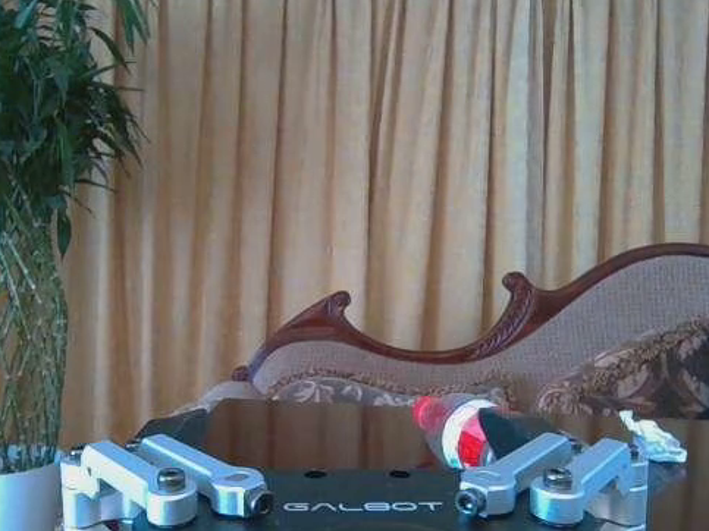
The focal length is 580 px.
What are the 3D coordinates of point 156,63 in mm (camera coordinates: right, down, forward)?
(-814, -831, 2347)

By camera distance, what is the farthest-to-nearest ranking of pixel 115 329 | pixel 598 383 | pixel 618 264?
pixel 115 329 > pixel 618 264 > pixel 598 383

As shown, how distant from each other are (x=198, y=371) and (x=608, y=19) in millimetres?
2179

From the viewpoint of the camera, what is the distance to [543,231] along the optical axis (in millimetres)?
2378

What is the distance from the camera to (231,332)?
7.722ft

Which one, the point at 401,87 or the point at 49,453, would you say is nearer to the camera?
the point at 49,453

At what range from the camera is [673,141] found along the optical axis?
7.812ft

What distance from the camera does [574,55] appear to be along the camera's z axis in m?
2.375

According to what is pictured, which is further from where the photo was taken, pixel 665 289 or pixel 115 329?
pixel 115 329

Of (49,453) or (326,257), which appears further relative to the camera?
(326,257)

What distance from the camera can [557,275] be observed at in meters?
2.359

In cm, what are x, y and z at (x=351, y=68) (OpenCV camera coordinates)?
(-1.2, -79.7, 236.1)

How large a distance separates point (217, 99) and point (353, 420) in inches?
79.27

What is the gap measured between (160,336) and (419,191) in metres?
1.213

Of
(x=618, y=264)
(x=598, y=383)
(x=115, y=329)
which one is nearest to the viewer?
(x=598, y=383)

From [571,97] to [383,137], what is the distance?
766 millimetres

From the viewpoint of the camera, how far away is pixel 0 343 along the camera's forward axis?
5.278 ft

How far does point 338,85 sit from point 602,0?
43.20 inches

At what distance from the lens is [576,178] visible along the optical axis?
237.4 cm

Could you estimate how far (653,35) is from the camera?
238.5 centimetres

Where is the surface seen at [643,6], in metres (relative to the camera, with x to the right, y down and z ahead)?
(1.147, -1.029, 2.389)

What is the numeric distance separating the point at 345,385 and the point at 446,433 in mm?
1166

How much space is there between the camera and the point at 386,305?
2.375m
